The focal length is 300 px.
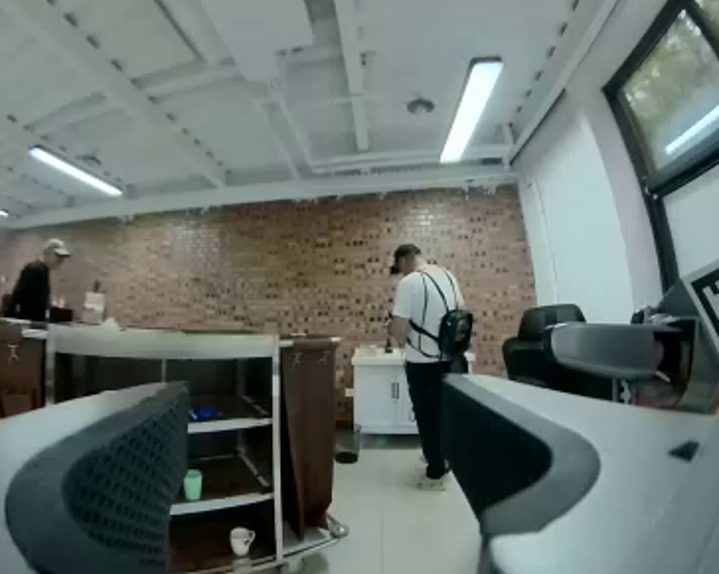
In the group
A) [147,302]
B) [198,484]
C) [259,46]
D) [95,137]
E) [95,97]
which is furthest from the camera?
[147,302]

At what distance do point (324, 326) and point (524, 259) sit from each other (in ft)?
7.44

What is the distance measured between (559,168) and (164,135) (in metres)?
3.67

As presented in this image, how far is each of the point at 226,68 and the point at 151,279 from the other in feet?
9.49

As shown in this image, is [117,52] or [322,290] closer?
[117,52]

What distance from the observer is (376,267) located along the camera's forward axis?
10.467ft

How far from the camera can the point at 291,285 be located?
3.23 meters

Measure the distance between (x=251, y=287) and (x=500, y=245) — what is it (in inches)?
110.31

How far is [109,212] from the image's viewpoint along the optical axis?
3.45m

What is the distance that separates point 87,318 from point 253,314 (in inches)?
98.39

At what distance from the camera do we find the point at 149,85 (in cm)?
169.8

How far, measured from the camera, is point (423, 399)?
185.5 cm

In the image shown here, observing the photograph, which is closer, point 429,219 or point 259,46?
point 259,46

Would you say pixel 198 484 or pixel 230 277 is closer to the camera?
pixel 198 484

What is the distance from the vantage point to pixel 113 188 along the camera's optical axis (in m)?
2.63

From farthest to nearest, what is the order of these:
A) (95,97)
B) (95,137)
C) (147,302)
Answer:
(147,302) > (95,137) > (95,97)

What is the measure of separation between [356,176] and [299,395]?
269.8 cm

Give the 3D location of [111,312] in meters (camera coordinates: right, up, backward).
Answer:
(-3.395, -0.488, -3.365)

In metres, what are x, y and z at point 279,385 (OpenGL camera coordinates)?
(-0.295, -0.381, -1.100)

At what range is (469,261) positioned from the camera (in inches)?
123.01

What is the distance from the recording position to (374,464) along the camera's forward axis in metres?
2.22

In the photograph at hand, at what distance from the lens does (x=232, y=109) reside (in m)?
2.22

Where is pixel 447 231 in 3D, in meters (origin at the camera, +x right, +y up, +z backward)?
(0.964, 0.583, -3.171)
